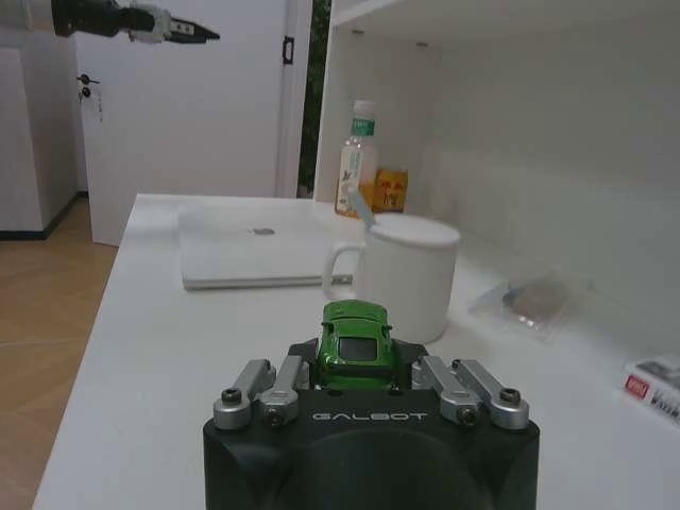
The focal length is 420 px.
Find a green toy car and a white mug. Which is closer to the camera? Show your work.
Green toy car: at (357, 363), depth ≈ 17.8 cm
White mug: at (407, 252), depth ≈ 33.5 cm
Compare the depths: 17.8 < 33.5
Answer: green toy car
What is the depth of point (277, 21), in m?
2.118
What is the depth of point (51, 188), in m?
2.539
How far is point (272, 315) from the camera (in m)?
0.382
